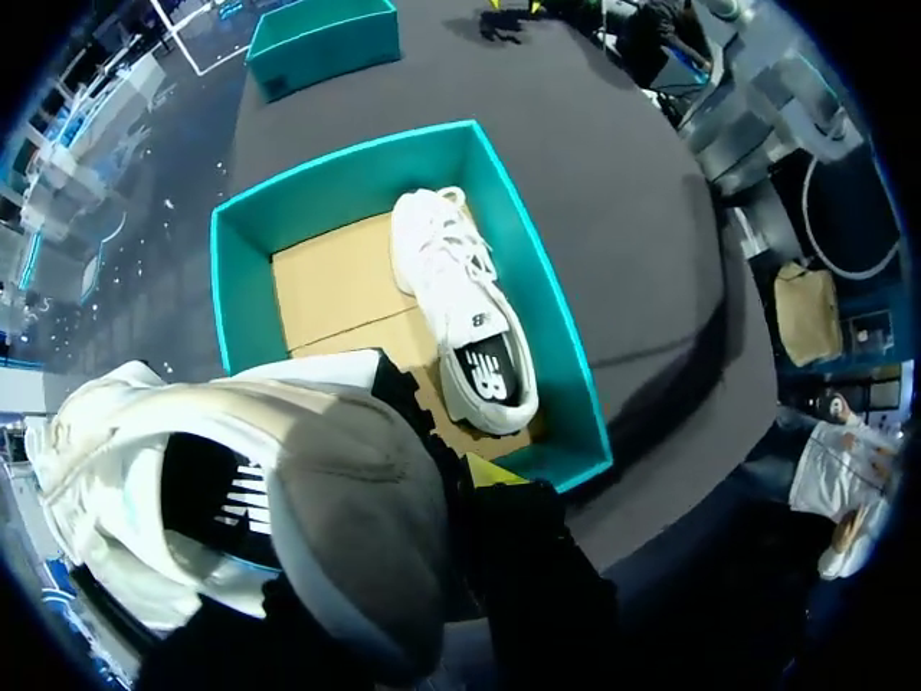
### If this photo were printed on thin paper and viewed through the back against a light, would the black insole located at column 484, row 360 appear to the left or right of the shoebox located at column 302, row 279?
left

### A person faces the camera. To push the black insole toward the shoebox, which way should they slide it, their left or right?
right

